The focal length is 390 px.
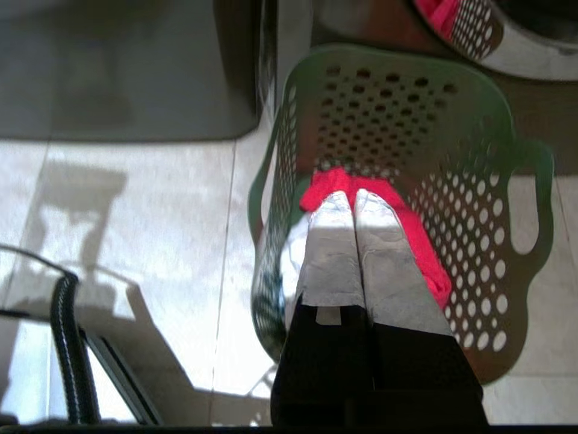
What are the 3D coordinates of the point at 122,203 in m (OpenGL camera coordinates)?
(-0.289, 0.024, -0.709)

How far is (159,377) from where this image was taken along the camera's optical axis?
24.28 inches

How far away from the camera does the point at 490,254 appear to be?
0.447 m

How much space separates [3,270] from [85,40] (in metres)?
0.399

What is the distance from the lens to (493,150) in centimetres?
46.5

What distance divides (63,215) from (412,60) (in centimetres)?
61.2

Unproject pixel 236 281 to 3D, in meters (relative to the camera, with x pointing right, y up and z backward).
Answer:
(-0.087, -0.107, -0.670)

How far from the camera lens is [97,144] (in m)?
0.745

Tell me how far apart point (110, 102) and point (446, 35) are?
0.497m

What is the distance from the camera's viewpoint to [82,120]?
26.43 inches

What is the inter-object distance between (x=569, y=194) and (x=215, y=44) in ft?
2.421

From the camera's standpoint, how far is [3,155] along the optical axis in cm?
72.8

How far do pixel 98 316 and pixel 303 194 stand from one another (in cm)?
38.4

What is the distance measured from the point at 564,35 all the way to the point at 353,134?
29.7 cm

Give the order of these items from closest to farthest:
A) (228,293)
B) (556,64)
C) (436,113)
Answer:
(556,64), (436,113), (228,293)

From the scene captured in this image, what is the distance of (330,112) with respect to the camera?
1.865 ft

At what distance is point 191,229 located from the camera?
69.9 centimetres

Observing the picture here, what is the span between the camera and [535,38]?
16.39 inches

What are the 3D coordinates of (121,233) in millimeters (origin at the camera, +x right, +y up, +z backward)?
(-284, -28, -691)

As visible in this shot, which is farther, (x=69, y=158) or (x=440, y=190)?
(x=69, y=158)

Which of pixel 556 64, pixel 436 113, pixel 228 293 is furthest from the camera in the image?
pixel 228 293

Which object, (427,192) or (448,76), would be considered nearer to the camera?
(448,76)

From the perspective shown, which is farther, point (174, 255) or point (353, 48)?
point (174, 255)
